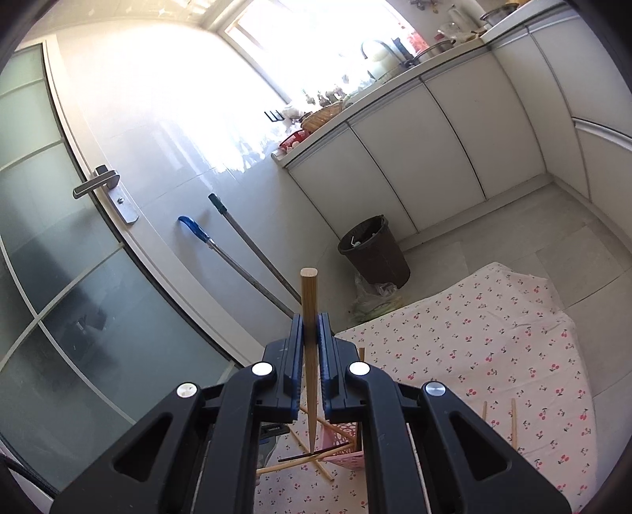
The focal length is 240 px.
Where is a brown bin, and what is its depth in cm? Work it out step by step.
Position in the image: (378, 259)
Edge pixels: (354, 266), (398, 246)
Size in pixels = sqrt((398 - 354)^2 + (266 - 246)^2) = 48 px
Physical size ≈ 22.0 cm
Distance from the camera = focal length * physical size / size in pixels = 240 * 22.0 / 48 = 110.0 cm
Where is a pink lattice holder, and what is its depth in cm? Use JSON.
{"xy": [350, 459], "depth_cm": 26.6}
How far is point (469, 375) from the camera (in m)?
0.315
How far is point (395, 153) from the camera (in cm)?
97.5
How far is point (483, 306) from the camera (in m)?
0.397
